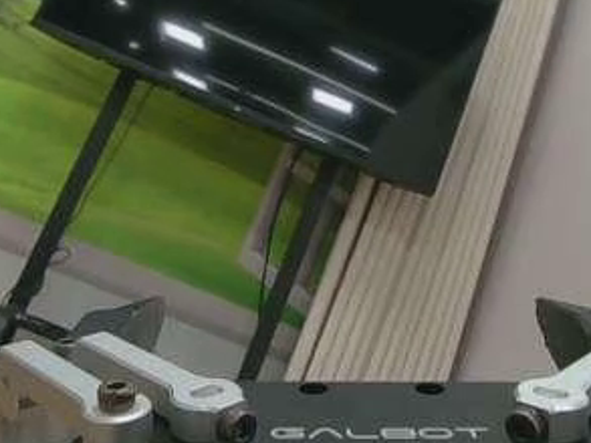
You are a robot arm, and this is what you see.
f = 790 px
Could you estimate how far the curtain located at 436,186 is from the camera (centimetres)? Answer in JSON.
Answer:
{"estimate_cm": 179.4}
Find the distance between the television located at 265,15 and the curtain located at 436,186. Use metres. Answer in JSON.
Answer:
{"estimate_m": 0.553}
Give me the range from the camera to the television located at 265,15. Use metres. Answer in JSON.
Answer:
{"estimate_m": 1.768}
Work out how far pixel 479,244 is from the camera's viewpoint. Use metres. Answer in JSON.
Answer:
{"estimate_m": 1.944}
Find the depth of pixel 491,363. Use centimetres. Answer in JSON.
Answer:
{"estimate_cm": 180.8}
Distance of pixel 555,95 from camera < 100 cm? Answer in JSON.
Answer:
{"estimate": false}
